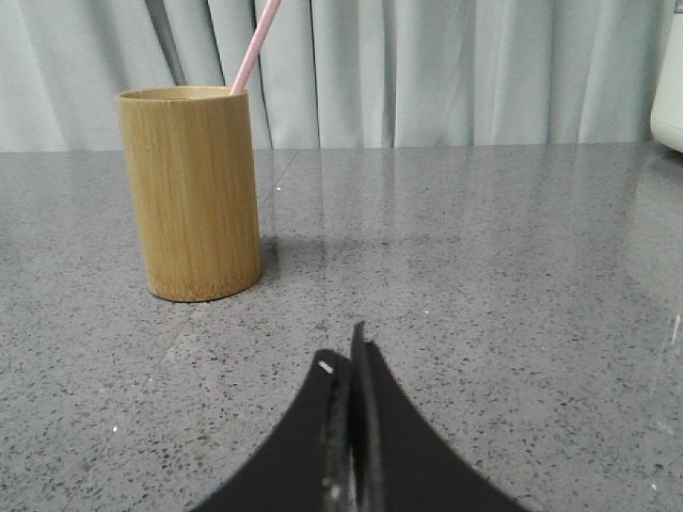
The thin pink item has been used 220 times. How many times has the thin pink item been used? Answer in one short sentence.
It has been used 220 times.
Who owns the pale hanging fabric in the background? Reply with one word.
Unknown
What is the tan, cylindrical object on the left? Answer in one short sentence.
It is a cup that looks like bamboo.
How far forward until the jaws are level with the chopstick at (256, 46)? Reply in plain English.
The forward offset of the chopstick at (256, 46) from the gripper's fingertips along the gripper's axis is 254 millimetres.
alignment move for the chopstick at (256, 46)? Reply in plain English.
Relative to where the gripper currently aims, the chopstick at (256, 46) lies 56 millimetres left and 71 millimetres up.
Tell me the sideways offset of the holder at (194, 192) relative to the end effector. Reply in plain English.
For the fingers to line up with the holder at (194, 192), the hand should shift 92 millimetres left.
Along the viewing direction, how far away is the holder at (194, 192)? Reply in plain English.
The z-distance from the camera to the holder at (194, 192) is 321 millimetres.
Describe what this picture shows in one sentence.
A bamboo cup with a pink stick in it stands on a speckled grey surface in front of a pale curtain, with a dark gripper at the bottom and part of a white object at the right edge.
